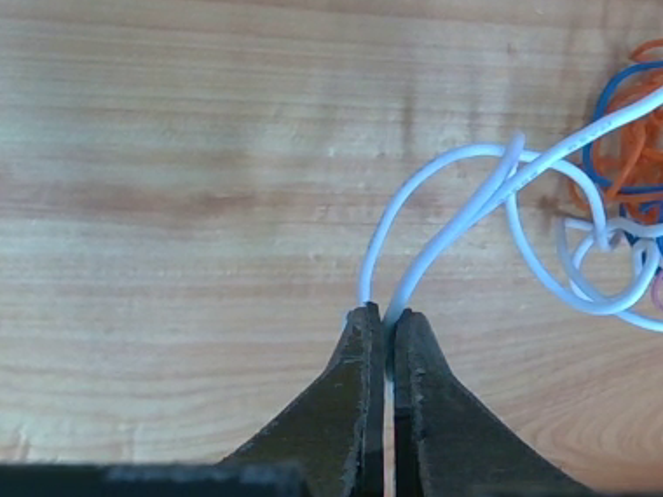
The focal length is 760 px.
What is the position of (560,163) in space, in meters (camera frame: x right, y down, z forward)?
(0.060, -0.022, 0.191)

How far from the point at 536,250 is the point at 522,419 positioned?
0.059 m

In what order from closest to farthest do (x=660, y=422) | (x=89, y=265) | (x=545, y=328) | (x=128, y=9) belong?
(x=128, y=9), (x=89, y=265), (x=545, y=328), (x=660, y=422)

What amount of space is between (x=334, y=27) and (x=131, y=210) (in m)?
0.067

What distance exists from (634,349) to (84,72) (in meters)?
0.182

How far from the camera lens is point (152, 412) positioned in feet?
0.700

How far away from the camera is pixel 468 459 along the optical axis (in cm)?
8.0

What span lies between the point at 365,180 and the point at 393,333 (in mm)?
76

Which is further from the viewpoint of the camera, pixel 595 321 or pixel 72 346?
pixel 595 321

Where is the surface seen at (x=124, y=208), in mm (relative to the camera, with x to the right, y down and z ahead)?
(-50, -10, 191)

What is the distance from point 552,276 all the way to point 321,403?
140 millimetres

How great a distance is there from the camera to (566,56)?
0.198 meters

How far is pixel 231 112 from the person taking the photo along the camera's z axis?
0.615ft

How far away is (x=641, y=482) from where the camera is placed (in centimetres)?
26.0

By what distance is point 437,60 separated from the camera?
0.192 metres

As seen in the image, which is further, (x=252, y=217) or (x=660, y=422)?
(x=660, y=422)

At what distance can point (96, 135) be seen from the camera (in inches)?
7.24

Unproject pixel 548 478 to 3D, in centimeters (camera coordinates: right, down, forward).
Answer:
(2.2, 2.3, 7.4)

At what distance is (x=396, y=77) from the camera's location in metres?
0.191

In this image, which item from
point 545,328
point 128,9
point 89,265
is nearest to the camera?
point 128,9

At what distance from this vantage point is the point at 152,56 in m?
0.179

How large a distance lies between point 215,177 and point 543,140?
8.9cm
